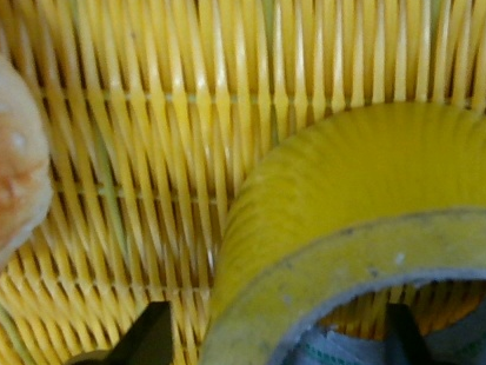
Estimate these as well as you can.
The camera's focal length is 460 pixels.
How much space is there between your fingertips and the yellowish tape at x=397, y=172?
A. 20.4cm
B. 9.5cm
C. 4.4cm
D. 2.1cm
B.

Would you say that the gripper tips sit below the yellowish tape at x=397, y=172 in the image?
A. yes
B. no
A.

